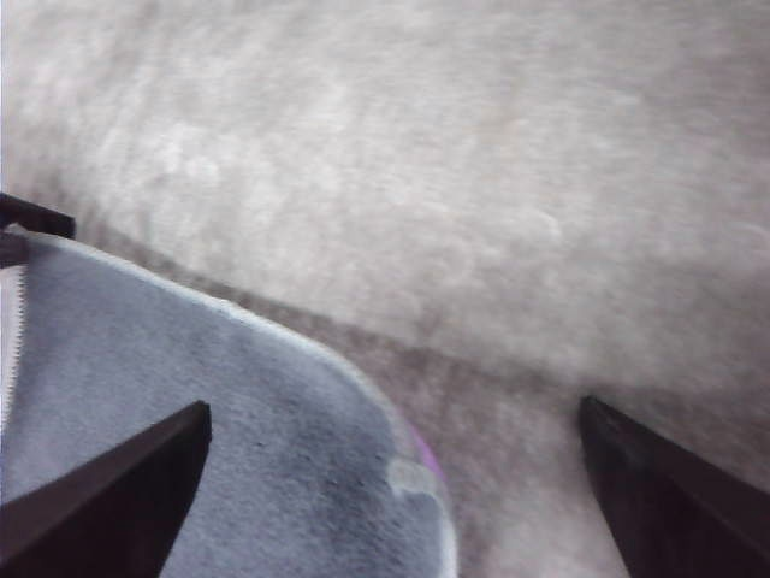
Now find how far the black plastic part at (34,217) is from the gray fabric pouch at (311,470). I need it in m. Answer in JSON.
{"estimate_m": 0.193}
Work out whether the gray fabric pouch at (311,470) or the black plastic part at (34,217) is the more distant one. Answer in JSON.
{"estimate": "black plastic part"}
